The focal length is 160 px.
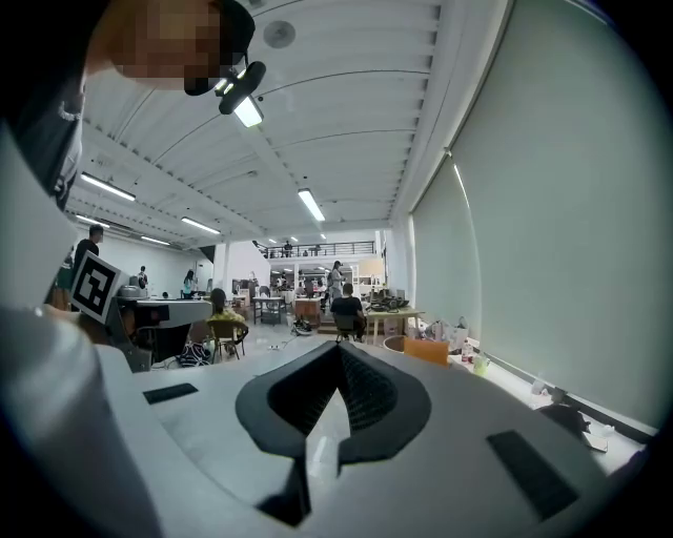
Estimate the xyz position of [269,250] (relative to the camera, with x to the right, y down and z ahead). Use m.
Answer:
(-2.270, -0.460, 5.024)

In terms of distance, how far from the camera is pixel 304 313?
386.5 cm

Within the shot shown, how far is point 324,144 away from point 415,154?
44.45 inches

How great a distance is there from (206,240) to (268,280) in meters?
2.547

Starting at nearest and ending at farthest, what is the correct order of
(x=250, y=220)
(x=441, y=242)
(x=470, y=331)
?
1. (x=470, y=331)
2. (x=441, y=242)
3. (x=250, y=220)

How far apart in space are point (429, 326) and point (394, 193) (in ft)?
7.736

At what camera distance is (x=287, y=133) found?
4.845 feet

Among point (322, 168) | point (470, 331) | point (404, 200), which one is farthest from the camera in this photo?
point (404, 200)

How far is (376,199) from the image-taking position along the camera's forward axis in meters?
2.990

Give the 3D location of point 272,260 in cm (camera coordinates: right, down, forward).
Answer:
(-214.6, -14.6, 500.7)

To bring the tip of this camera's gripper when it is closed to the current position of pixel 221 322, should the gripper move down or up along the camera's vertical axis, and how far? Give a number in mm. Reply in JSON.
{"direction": "down", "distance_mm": 674}

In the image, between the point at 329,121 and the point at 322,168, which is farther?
the point at 322,168

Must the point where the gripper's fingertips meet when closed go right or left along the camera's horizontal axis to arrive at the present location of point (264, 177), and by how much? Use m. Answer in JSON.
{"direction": "left", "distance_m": 1.153}

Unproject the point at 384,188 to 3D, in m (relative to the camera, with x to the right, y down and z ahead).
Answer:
(0.821, -1.360, 2.642)

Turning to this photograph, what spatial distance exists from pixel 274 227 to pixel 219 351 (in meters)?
3.420

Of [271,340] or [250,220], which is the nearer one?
[271,340]

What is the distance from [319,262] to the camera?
504.7 centimetres

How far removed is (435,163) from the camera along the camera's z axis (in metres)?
1.541

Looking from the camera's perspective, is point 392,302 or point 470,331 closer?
point 470,331

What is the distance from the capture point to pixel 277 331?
3.434 m

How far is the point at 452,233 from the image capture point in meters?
1.551

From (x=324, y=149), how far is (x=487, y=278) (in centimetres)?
223.7

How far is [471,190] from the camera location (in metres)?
1.115

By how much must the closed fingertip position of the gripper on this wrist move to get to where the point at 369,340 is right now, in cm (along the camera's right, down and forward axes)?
(62.1, 145.5, 282.7)

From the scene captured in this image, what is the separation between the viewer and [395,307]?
92.73 inches

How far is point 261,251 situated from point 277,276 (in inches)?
40.63

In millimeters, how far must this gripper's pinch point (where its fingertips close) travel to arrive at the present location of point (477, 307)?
1700
